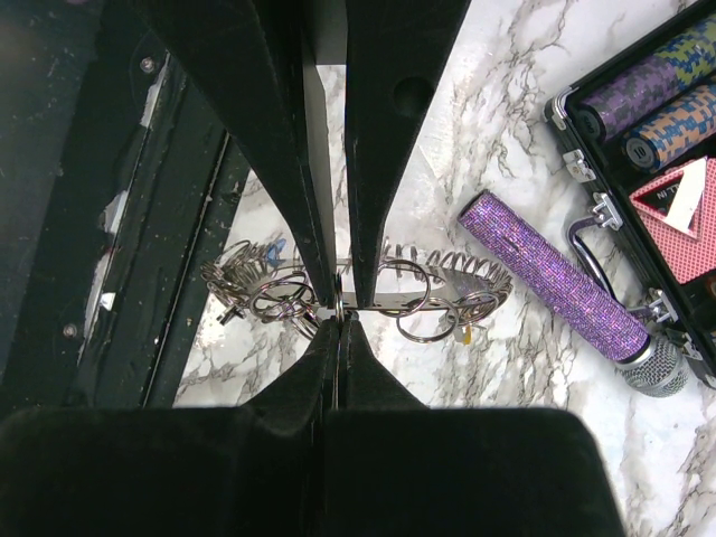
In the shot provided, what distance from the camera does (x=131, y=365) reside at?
39.5cm

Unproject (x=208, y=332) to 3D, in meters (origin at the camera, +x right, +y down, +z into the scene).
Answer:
(-0.136, 0.055, 0.392)

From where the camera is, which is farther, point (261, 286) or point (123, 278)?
point (123, 278)

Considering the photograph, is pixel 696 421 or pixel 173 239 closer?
pixel 173 239

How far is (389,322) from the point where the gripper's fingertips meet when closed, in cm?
24.9

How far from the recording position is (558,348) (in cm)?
40.2

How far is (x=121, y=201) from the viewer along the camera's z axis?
377 mm

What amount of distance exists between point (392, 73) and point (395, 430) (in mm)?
67

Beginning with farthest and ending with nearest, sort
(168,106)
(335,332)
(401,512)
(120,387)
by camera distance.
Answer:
(120,387) > (168,106) > (335,332) > (401,512)

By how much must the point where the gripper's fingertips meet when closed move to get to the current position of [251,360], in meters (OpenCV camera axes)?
(-0.093, 0.061, 0.247)

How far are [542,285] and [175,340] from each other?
0.32 metres

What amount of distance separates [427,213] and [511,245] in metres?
0.08

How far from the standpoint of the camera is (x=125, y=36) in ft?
1.19

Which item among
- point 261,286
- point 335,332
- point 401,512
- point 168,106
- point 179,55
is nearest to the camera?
point 401,512

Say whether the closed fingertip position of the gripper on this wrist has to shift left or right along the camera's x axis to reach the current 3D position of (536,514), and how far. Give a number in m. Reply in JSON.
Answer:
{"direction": "right", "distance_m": 0.018}

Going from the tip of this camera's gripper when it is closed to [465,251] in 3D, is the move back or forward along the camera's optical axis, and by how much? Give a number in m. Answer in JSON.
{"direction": "forward", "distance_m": 0.242}

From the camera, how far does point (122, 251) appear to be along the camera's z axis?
383mm

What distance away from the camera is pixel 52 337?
1.267 ft

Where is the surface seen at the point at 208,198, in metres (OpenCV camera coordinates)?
(-0.134, -0.063, 0.385)

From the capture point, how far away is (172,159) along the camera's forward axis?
37.7 cm

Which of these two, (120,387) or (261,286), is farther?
(120,387)

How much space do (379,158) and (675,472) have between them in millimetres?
489

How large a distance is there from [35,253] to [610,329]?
494mm

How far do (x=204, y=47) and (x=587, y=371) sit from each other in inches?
16.86

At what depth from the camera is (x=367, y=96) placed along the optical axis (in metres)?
0.09

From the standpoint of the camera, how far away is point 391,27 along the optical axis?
72mm

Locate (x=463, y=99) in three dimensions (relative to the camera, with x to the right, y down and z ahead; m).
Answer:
(0.089, -0.148, 0.378)
